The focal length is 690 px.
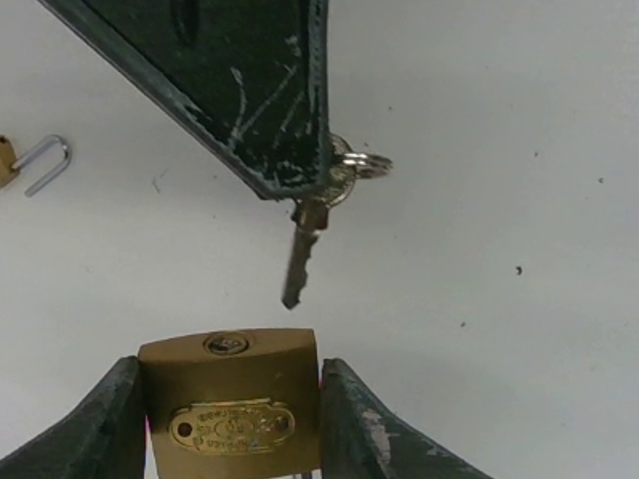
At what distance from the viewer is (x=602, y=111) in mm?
300

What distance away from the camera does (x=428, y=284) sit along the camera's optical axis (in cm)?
33.8

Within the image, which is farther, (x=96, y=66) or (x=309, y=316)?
(x=96, y=66)

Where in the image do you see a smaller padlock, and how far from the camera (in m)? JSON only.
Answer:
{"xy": [12, 162], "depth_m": 0.469}

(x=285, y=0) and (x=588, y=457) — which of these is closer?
(x=285, y=0)

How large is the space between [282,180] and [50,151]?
0.38m

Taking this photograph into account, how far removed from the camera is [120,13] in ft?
0.35

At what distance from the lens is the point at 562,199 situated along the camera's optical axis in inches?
12.14

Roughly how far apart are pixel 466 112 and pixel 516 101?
22 millimetres

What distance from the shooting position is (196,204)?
0.40 meters

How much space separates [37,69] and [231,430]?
1.289 feet

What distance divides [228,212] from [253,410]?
0.26 metres

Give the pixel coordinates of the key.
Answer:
(300, 253)

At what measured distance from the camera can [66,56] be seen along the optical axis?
0.44 meters

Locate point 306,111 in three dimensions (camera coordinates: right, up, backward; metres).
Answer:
(-0.003, 0.022, -0.122)

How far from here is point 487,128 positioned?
32.2cm

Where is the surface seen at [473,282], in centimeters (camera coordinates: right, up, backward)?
(6.9, -2.0, -32.8)

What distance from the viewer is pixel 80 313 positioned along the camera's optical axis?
1.474 ft

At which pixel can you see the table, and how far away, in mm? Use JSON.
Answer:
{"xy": [596, 293], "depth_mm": 304}
